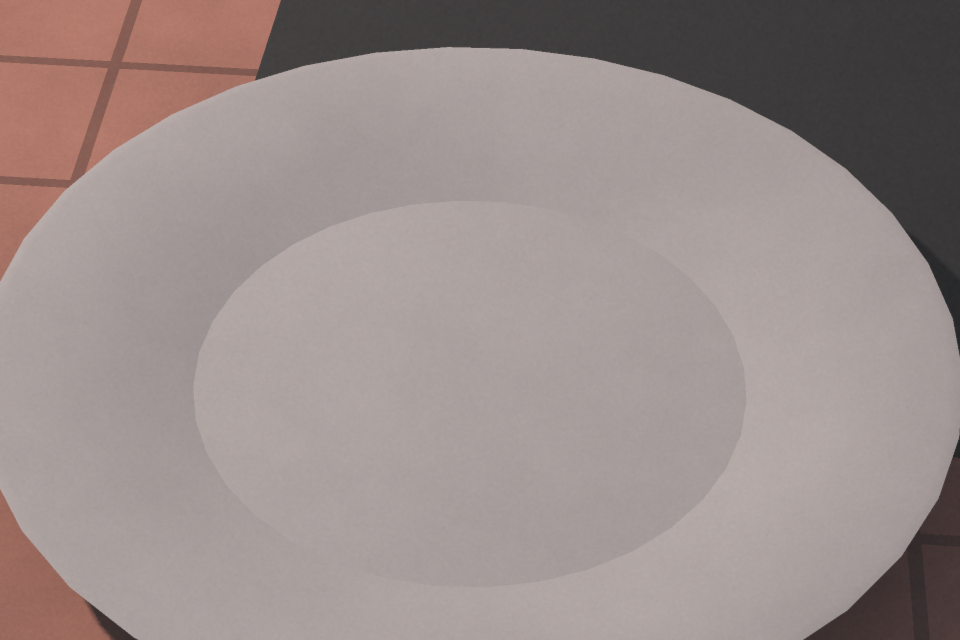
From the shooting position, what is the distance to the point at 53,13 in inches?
27.37

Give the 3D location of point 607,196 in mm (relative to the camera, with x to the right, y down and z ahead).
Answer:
(35, -34, 621)

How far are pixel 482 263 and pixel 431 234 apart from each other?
0.72 inches

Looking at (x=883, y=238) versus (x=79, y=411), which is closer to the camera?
(x=79, y=411)

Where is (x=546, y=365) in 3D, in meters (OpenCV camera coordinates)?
(0.017, 0.012, 0.575)

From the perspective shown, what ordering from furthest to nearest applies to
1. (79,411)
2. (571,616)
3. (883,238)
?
1. (883,238)
2. (79,411)
3. (571,616)

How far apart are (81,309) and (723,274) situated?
6.66 inches

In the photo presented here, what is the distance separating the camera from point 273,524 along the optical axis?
0.534 metres

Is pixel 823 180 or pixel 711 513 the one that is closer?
pixel 711 513

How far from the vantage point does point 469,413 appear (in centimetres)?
56.2

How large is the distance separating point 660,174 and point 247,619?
0.192m

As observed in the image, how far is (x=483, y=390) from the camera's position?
1.864 ft

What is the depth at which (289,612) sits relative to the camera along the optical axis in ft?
1.654

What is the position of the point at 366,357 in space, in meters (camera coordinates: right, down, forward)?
(-0.029, 0.010, 0.576)

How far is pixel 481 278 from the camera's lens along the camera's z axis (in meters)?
0.599

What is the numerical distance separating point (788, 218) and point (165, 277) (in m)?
0.167

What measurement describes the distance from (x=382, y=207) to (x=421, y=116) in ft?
0.108

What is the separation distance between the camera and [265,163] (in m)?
0.622

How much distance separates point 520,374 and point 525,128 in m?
0.093

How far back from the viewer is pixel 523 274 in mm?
601

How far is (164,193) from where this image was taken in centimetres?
60.8

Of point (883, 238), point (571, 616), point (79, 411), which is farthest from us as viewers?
point (883, 238)
